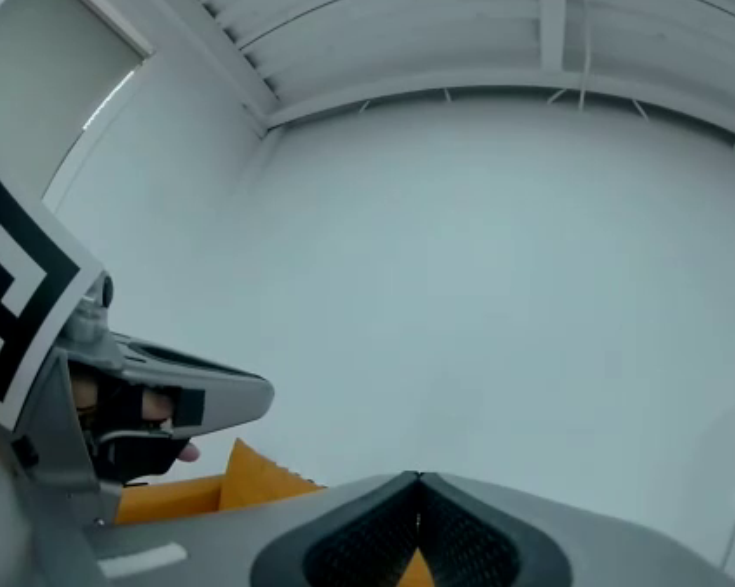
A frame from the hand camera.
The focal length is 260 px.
Which object, the point at (572, 309) or the point at (466, 221), has more distance to the camera?
Answer:
The point at (466, 221)
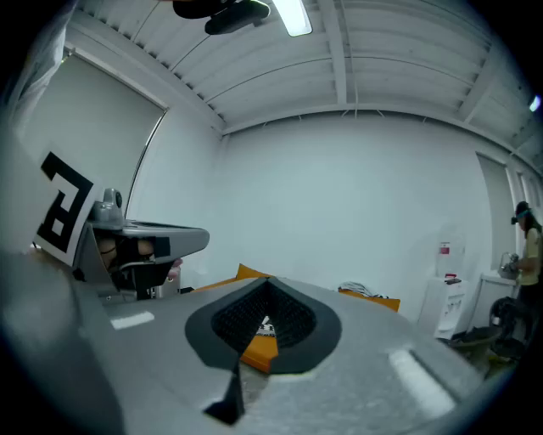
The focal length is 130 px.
Which object, the point at (231, 194) or the point at (279, 236), has more distance to the camera?
Answer:
The point at (231, 194)
